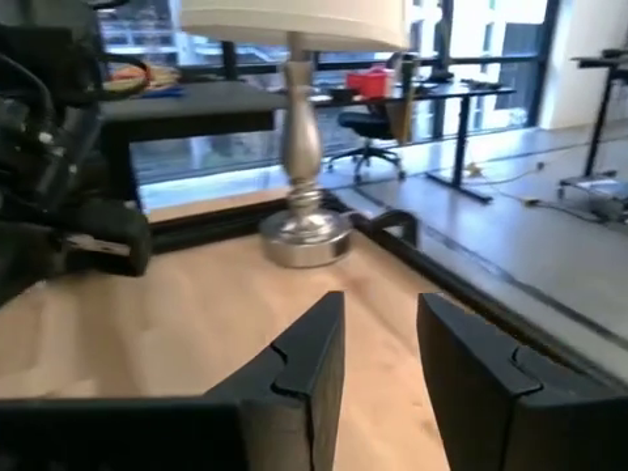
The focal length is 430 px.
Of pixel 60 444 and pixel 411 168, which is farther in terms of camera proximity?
pixel 411 168

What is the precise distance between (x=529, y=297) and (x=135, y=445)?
90.67 inches

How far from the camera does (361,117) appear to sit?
10.873 feet

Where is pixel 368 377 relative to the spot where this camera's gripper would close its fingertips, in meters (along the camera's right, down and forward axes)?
(0.030, 0.107, 0.267)

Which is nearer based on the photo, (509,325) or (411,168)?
(509,325)

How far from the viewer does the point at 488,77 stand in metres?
4.714

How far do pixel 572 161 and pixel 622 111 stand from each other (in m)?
0.901

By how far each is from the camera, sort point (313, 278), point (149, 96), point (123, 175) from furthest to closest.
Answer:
point (149, 96) > point (123, 175) > point (313, 278)

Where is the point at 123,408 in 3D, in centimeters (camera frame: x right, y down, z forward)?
(-1.6, 1.4, 3.6)

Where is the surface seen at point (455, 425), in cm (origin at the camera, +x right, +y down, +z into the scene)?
(2.7, 3.7, 7.9)

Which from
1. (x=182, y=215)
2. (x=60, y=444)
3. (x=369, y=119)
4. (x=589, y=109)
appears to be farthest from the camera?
(x=589, y=109)

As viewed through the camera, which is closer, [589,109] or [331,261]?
[331,261]

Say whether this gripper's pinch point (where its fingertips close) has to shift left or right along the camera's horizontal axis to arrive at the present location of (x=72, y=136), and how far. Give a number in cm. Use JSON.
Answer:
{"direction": "left", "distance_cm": 17.0}

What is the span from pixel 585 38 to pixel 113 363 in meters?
5.775

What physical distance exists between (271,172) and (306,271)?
325.2 centimetres

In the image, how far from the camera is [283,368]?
66 millimetres

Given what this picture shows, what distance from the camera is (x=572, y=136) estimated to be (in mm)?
4756

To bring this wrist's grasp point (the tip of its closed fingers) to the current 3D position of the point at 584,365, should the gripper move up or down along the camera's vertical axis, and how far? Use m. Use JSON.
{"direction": "down", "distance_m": 0.096}

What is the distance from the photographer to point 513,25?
4.564m

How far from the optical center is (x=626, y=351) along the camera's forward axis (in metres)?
1.662

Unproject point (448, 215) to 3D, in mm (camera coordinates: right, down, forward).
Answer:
(961, -144, 2979)

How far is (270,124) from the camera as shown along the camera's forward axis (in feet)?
3.139

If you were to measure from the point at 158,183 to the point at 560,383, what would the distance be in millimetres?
3727

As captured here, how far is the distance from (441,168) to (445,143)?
2.939ft

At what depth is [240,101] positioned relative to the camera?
0.988 meters

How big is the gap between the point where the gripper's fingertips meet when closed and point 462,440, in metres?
0.038

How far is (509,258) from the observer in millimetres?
2404
